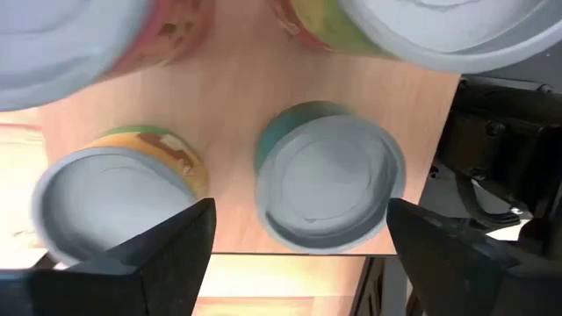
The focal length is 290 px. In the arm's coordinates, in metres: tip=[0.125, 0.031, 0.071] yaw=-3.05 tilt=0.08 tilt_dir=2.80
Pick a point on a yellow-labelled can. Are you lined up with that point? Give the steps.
Yellow-labelled can: at (115, 193)
Spot straight below the gripper: (293, 164)
Gap right in the image ~ -0.076 m
Gap up in the image ~ 0.003 m
Image right, in the arm's axes = (cos(yaw), sin(yaw)) = (cos(-3.05), sin(-3.05)) = (-0.996, -0.091)
Image up, in the arm's axes = (-sin(yaw), cos(yaw)) = (0.091, -0.996)
Move = gap right * image right + gap up * image up = -0.076 * (-0.996, -0.091) + 0.003 * (0.091, -0.996) = (0.076, 0.004) m
Goal = tip + move = (0.125, 0.031) + (0.076, 0.004) = (0.201, 0.035) m
Distance to move = sqrt(0.076**2 + 0.004**2) = 0.076 m
Lined up (within 0.02 m)? 0.076 >= 0.02, so no
